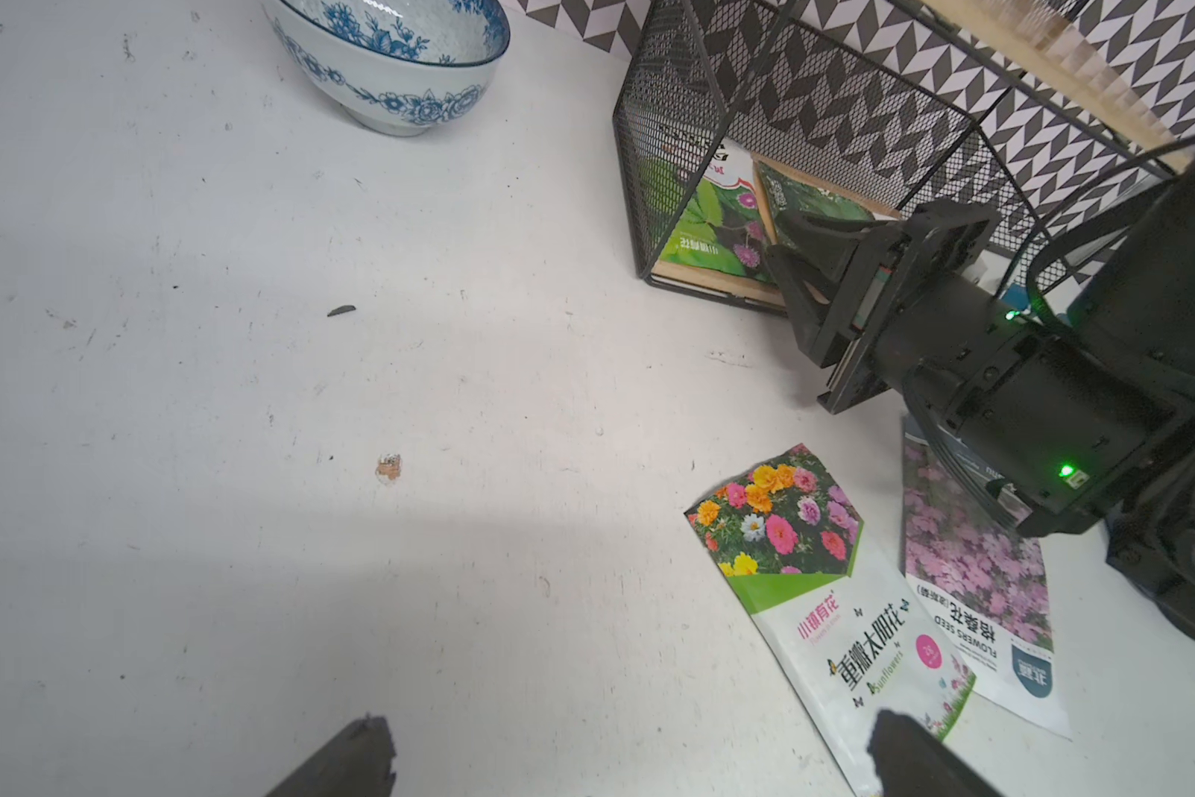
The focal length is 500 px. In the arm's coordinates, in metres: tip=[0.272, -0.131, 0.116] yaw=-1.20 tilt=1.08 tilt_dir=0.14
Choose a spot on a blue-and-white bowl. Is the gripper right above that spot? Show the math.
Blue-and-white bowl: pixel (395, 34)
Going straight down, the gripper lands at: (480, 738)
Gap right in the picture ≈ -0.097 m
Gap up in the picture ≈ 0.328 m
Picture right, in the arm's axes = (cos(yaw), sin(yaw)) = (cos(-1.20), sin(-1.20)) = (0.362, -0.932)
Picture up, in the arm's axes = (-sin(yaw), cos(yaw)) = (0.932, 0.362)
Move = gap right × picture right + gap up × picture up = -0.097 × (0.362, -0.932) + 0.328 × (0.932, 0.362) = (0.271, 0.209) m
New position = tip + move = (0.272, -0.131) + (0.271, 0.209) = (0.543, 0.078) m
Distance to move = √(0.271² + 0.209²) = 0.342 m
Lined up (within 0.02 m)? 0.342 ≥ 0.02, so no
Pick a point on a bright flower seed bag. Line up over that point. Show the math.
Bright flower seed bag: pixel (857, 643)
Going straight down, the gripper lands at: (480, 738)
Gap right in the picture ≈ 0.185 m
Gap up in the picture ≈ 0.042 m
Picture right, in the arm's axes = (cos(yaw), sin(yaw)) = (cos(-1.20), sin(-1.20)) = (0.362, -0.932)
Picture up, in the arm's axes = (-sin(yaw), cos(yaw)) = (0.932, 0.362)
Move = gap right × picture right + gap up × picture up = 0.185 × (0.362, -0.932) + 0.042 × (0.932, 0.362) = (0.106, -0.157) m
New position = tip + move = (0.272, -0.131) + (0.106, -0.157) = (0.378, -0.288) m
Distance to move = √(0.106² + (-0.157)²) = 0.189 m
Lined up before the move (within 0.02 m)? 0.189 ≥ 0.02, so no
